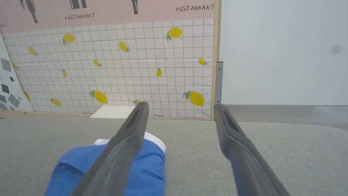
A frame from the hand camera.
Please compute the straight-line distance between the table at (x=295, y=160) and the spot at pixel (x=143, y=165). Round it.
Straight line: 27 centimeters.
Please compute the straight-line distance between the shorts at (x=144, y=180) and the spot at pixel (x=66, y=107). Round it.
Straight line: 111 centimeters.
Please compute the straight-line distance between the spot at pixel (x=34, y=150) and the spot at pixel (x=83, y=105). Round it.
Straight line: 78 centimeters.
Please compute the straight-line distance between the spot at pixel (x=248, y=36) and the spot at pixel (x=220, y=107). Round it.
Straight line: 95 centimeters.
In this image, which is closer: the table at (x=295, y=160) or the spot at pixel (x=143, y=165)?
The spot at pixel (x=143, y=165) is closest.
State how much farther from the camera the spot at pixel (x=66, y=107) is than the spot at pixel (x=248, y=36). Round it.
The spot at pixel (x=66, y=107) sits 21 centimeters further back.
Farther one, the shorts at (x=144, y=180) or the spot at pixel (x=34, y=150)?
The spot at pixel (x=34, y=150) is more distant.
